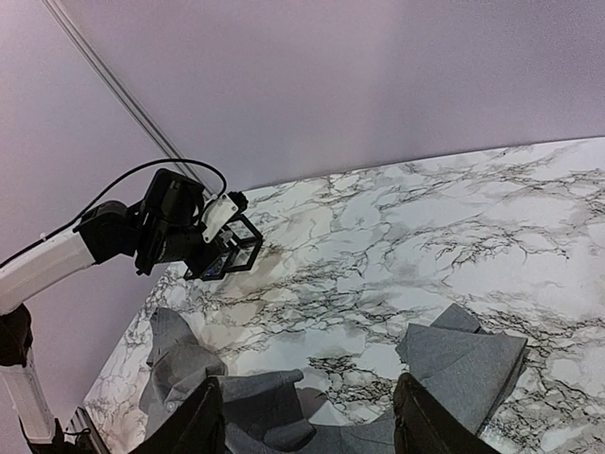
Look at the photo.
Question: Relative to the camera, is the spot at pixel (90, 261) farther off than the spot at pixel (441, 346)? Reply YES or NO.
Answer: YES

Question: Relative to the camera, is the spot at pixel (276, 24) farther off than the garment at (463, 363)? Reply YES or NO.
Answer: YES

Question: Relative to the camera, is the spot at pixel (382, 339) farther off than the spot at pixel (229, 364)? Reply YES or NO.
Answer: NO

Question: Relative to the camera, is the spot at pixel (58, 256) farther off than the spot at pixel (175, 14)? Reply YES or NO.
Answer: NO

